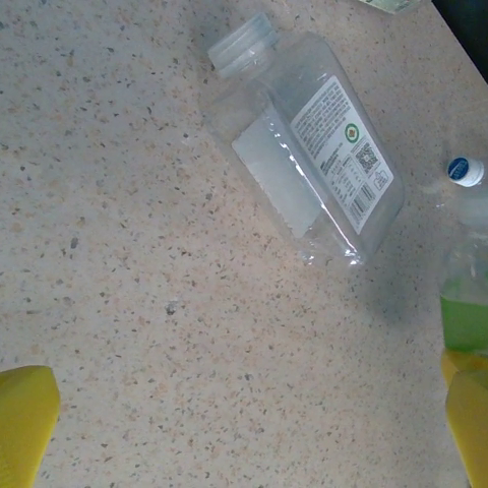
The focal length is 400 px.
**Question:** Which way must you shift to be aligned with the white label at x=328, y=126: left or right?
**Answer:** I'm going with right.

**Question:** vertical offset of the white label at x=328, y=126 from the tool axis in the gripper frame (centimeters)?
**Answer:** It's 2.6 centimetres up.

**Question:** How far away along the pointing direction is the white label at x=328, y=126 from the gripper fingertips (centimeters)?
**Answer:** 18.3 centimetres from the fingertips.

